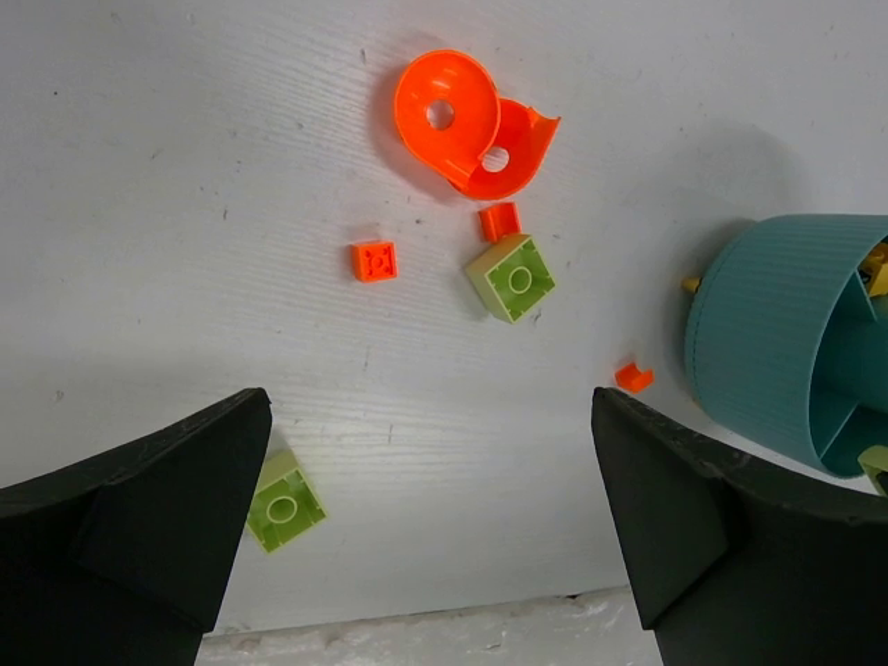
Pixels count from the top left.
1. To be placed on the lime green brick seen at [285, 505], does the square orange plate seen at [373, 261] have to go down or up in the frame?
down
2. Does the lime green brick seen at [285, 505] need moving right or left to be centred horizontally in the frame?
right
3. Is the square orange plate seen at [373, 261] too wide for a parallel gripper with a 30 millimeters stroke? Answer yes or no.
no
